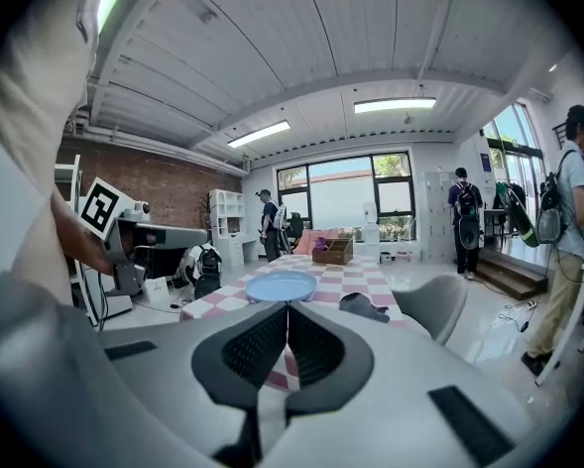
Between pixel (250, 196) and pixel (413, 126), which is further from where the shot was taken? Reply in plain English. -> Pixel (250, 196) is the farther one.
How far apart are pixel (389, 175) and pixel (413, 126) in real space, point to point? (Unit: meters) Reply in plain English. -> Close to 1.28 m.
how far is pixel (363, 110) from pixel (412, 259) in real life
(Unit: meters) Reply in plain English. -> It's about 3.05 m.
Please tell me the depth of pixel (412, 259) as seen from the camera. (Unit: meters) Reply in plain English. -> 2.76 m or so.
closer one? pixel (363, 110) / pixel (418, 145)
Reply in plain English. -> Looks like pixel (363, 110).
